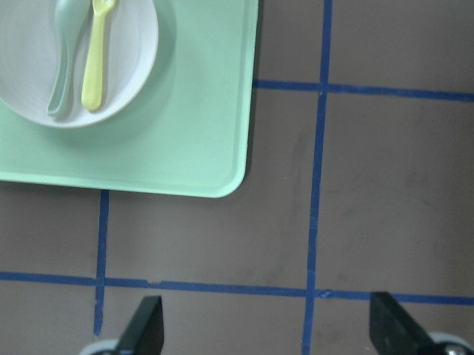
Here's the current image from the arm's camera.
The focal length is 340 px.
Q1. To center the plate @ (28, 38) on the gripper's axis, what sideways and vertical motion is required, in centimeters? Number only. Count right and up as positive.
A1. [-25.0, 19.1]

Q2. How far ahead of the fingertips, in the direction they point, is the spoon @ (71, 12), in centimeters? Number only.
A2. 23.5

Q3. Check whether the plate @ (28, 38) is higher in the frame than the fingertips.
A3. yes

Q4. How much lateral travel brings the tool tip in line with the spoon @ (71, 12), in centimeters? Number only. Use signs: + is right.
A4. -19.6

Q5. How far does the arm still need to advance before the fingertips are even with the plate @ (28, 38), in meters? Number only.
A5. 0.242

